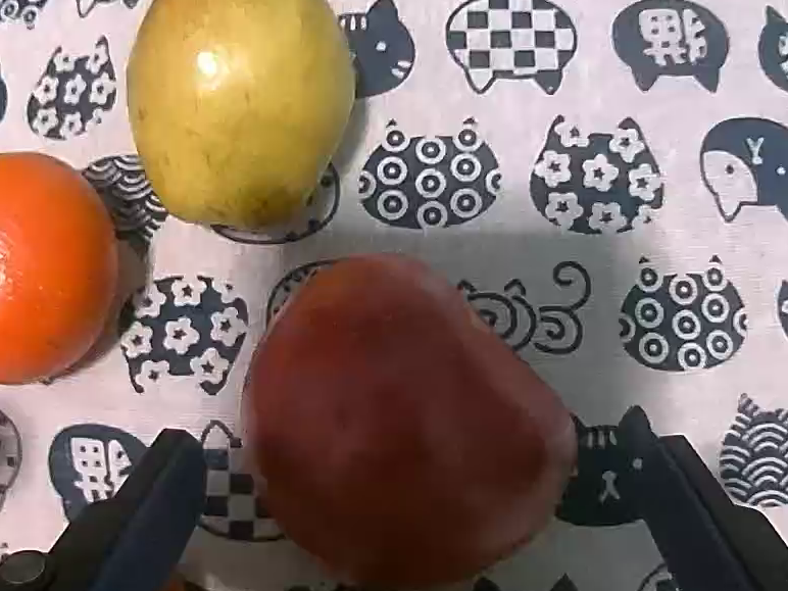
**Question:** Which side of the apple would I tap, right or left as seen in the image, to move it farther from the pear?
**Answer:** left

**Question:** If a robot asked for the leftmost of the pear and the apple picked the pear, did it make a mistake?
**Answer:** no

